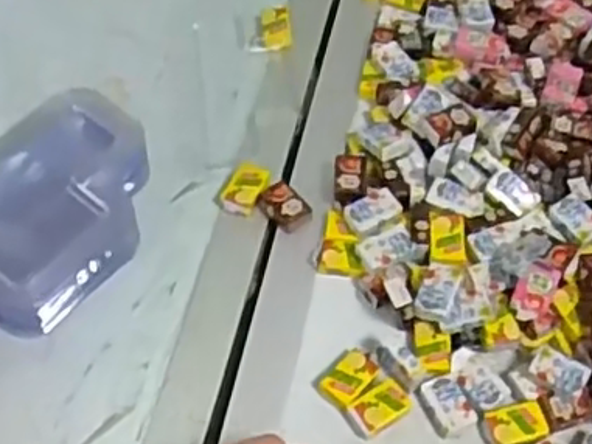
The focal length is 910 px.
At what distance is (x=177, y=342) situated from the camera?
428 millimetres

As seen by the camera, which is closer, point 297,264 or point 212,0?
point 297,264

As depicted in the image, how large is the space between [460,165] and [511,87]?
6.0 cm

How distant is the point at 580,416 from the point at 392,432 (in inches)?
3.33

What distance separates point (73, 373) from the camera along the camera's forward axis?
16.41 inches

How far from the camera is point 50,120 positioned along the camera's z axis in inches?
17.75

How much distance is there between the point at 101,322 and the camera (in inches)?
17.05

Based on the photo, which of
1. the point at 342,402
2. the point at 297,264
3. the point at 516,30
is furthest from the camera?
the point at 516,30

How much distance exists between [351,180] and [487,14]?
14.2cm

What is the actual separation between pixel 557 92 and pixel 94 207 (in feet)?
0.795

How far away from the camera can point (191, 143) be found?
49.9 centimetres

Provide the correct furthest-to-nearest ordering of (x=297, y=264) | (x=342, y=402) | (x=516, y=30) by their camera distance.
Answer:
(x=516, y=30)
(x=297, y=264)
(x=342, y=402)

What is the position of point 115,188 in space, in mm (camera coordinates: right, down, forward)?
(-85, -16, 443)

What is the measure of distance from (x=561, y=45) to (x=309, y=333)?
217 millimetres

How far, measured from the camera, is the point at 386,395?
399 mm

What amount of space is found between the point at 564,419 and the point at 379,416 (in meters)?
0.083

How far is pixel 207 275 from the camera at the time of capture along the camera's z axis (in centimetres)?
45.0

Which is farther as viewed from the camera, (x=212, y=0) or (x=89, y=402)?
(x=212, y=0)

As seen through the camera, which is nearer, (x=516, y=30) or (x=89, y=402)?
(x=89, y=402)

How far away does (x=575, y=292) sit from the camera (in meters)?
0.424

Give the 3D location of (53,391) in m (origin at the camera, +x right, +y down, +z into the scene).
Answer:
(-0.107, 0.076, 0.412)

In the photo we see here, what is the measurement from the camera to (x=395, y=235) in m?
0.438

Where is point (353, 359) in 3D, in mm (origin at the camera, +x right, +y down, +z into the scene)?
(26, 63, 412)
